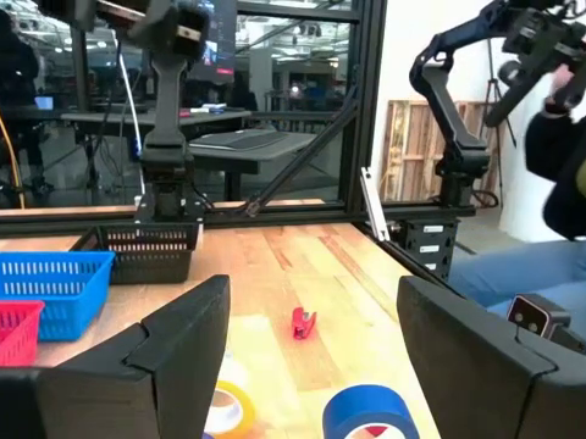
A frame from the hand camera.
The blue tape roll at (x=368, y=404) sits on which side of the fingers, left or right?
right

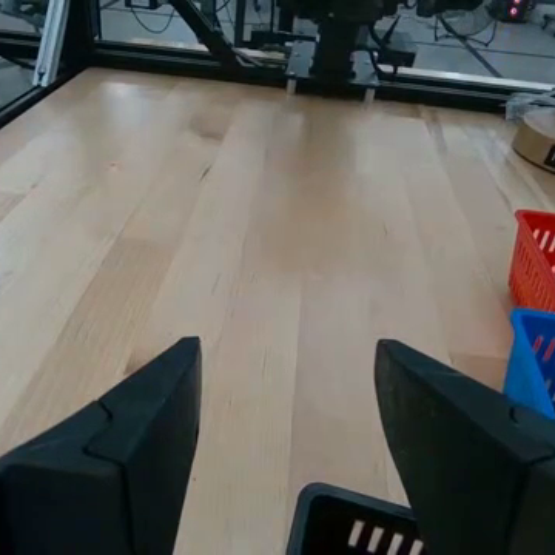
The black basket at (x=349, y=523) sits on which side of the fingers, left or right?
right

